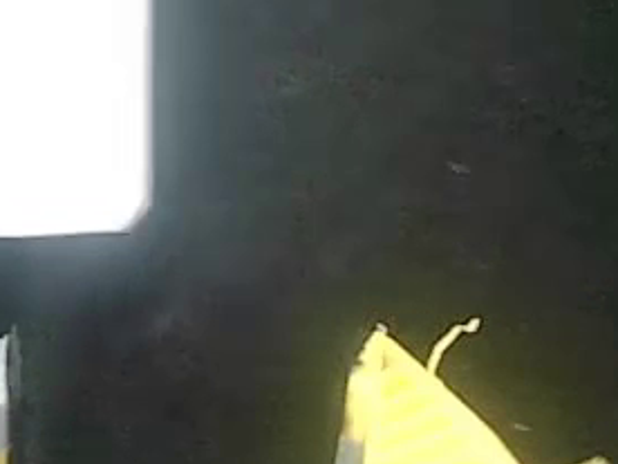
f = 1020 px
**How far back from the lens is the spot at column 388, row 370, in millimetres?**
135 mm.

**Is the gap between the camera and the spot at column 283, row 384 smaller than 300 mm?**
Yes.

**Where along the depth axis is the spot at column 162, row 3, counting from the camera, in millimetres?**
134 mm.

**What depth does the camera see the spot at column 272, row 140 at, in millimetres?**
138 mm.

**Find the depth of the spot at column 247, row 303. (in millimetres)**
139 mm.

